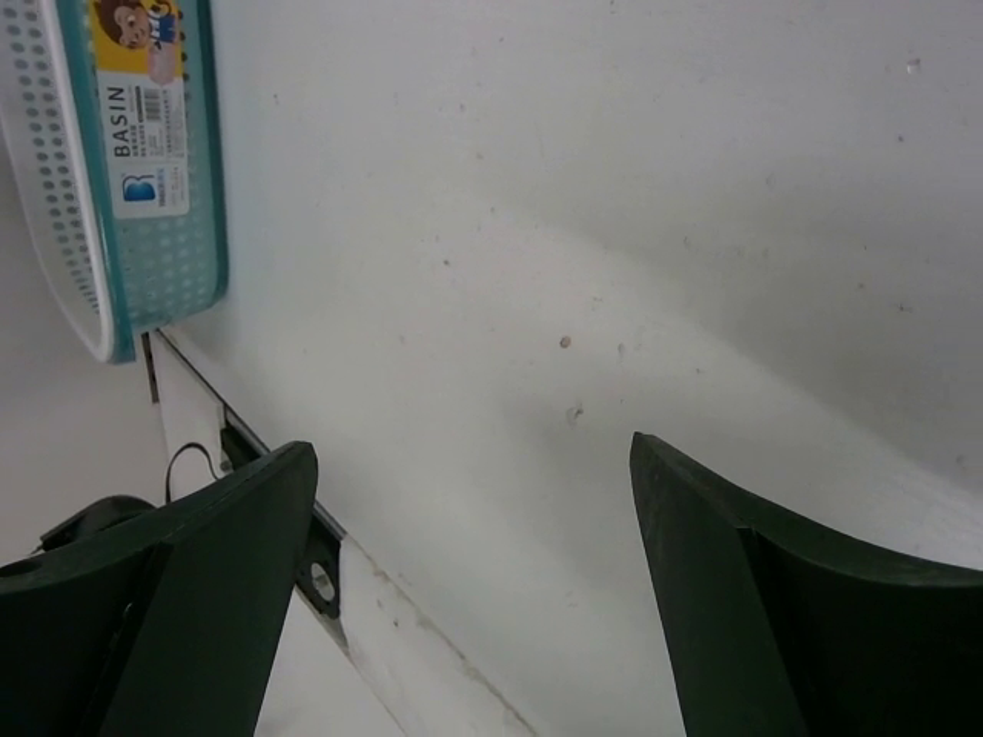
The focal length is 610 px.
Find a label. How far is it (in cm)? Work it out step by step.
Position in the image: (134, 34)
Endpoints: (100, 111), (183, 103)
Apparent span = √((183 - 100)² + (111 - 103)²) = 83 px
Real span ≈ 4.6 cm
Depth = focal length · real span / apparent span = 610 · 4.6 / 83 = 33.8 cm
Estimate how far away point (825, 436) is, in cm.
15.8
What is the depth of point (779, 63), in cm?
14.4
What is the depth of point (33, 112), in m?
0.486
